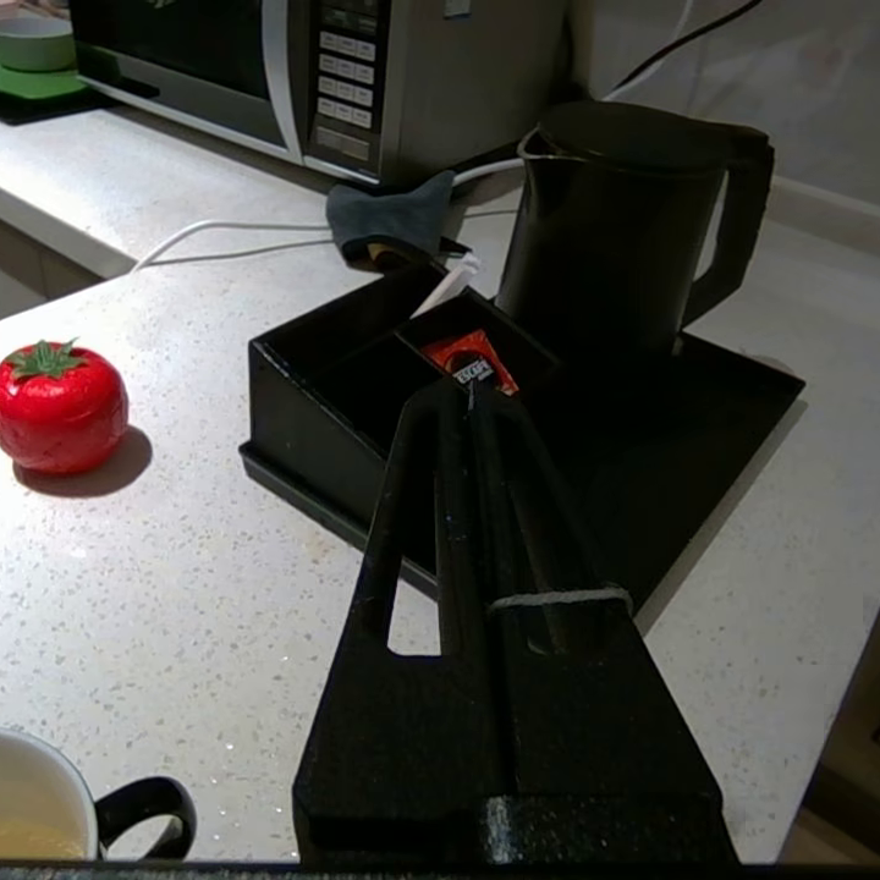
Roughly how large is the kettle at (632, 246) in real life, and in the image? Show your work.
Real size: about 16.3 cm
Edges: (615, 365), (653, 108)
Apparent size = sqrt((653 - 615)^2 + (365 - 108)^2) = 260 px
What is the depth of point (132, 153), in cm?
86.9
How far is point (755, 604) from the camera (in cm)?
44.6
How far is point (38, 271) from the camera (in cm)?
84.8
